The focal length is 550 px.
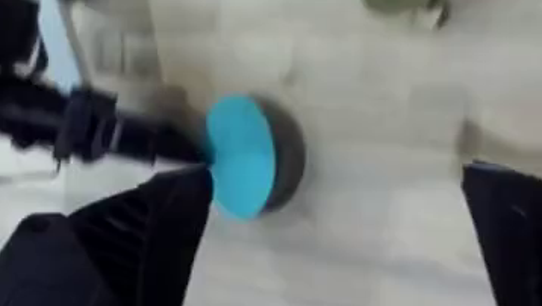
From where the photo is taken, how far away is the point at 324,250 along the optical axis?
0.50 meters

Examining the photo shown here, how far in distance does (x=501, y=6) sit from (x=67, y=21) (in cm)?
36.8

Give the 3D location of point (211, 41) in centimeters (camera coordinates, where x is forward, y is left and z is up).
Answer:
(54.6, 5.7, 10.9)

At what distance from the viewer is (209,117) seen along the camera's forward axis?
0.54m

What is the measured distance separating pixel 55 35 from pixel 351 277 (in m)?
0.33

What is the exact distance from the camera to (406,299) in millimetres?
461

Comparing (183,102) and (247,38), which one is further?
(183,102)

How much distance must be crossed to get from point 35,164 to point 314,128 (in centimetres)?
36.8

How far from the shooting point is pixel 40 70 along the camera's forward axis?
0.53 metres

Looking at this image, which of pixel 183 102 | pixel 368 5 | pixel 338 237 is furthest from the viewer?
pixel 183 102

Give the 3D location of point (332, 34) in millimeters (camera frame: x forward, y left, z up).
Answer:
(479, -54, 104)

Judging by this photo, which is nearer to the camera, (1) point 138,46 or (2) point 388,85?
(2) point 388,85

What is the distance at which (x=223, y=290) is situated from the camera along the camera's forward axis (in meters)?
0.56

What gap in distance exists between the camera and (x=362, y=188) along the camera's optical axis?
0.47 metres

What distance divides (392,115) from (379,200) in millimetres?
73

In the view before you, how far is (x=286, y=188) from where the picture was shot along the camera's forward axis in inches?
20.21

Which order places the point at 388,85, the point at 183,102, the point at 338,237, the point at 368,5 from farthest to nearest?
1. the point at 183,102
2. the point at 338,237
3. the point at 388,85
4. the point at 368,5

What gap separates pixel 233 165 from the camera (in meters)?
0.53

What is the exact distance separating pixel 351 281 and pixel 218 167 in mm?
166

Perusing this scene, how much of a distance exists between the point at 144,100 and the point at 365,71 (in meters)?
0.25

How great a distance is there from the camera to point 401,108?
17.76 inches

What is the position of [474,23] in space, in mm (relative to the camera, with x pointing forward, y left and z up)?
(416, -159, 101)

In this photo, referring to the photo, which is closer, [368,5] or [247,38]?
[368,5]
